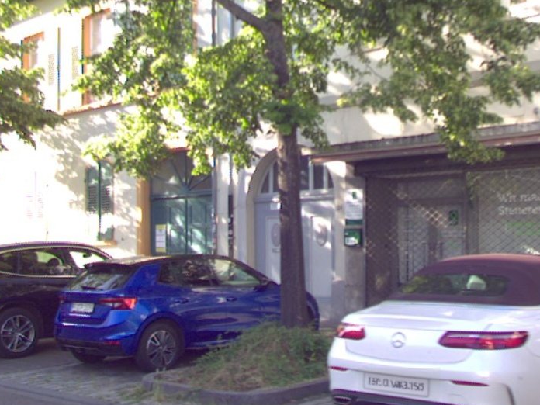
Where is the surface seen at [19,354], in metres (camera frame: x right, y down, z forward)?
(-3.62, 2.15, 11.22)

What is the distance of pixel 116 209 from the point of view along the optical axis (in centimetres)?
1998

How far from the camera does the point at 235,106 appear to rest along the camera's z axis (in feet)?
35.1

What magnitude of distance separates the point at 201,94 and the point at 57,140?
1168 cm

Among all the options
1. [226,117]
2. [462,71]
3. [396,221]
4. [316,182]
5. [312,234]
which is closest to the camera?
[462,71]

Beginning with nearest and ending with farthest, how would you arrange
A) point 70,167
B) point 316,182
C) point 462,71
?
point 462,71 → point 316,182 → point 70,167

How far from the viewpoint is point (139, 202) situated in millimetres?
19412

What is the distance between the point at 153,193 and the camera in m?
19.6

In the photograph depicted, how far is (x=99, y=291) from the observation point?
958 cm

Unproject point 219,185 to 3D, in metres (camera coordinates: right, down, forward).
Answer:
(-1.11, -0.37, 17.33)

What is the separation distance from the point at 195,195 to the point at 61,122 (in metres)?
3.76

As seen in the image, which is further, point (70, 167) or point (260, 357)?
point (70, 167)

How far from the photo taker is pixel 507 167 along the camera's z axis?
12622 mm

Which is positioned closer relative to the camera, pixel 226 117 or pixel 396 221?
pixel 226 117

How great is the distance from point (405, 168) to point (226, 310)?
196 inches

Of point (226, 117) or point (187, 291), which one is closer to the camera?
point (187, 291)

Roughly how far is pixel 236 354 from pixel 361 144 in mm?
6689

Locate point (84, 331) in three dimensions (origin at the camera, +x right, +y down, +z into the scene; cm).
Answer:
(-227, 155, 952)

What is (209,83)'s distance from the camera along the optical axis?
448 inches

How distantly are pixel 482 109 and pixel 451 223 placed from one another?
501cm

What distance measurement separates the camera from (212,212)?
1792 centimetres

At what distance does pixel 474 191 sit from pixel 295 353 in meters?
6.24

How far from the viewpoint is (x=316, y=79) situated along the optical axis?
12.5m
